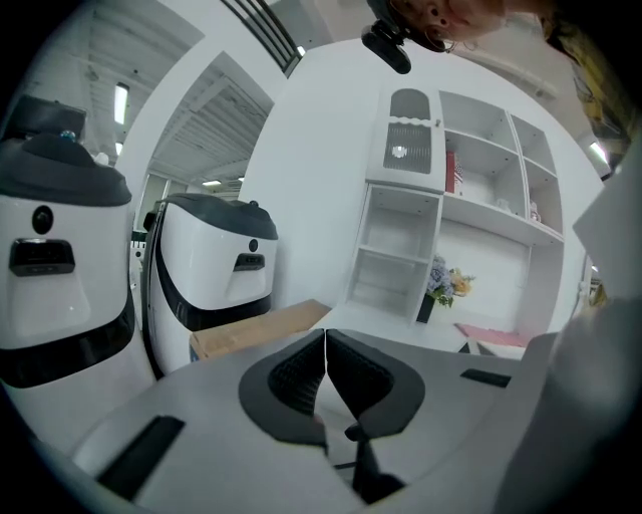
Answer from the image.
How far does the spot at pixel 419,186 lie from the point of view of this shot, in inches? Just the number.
18
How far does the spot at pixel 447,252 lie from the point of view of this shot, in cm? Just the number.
62
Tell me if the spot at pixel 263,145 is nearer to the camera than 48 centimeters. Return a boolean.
false
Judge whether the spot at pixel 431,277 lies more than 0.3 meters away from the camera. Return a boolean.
true
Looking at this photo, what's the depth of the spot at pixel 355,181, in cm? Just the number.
81
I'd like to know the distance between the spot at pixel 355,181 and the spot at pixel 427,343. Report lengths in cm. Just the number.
84
